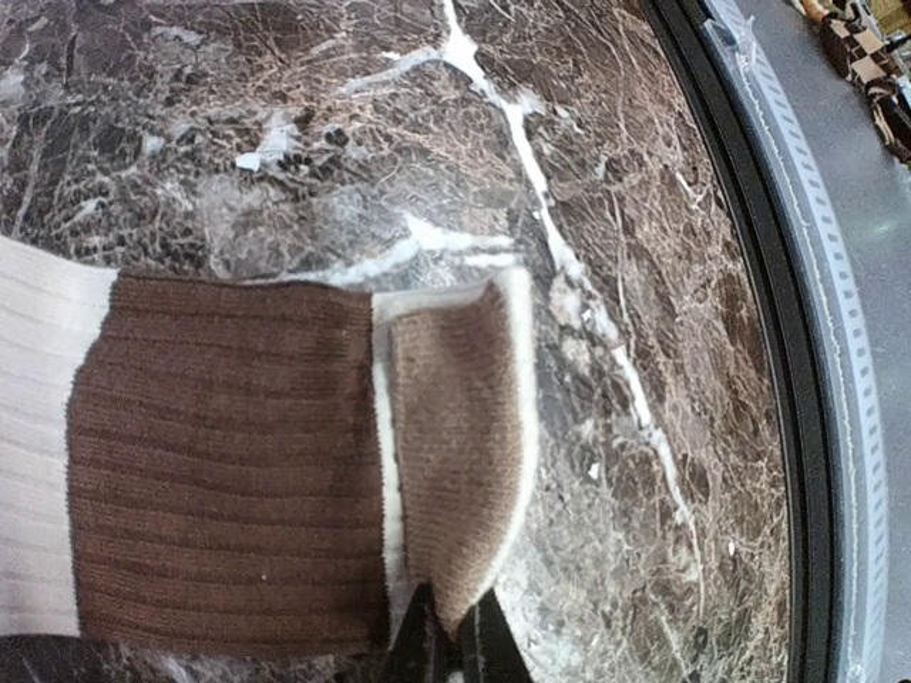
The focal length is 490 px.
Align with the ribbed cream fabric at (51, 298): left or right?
Left.

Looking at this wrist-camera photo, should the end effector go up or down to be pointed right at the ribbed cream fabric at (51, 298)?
Up.

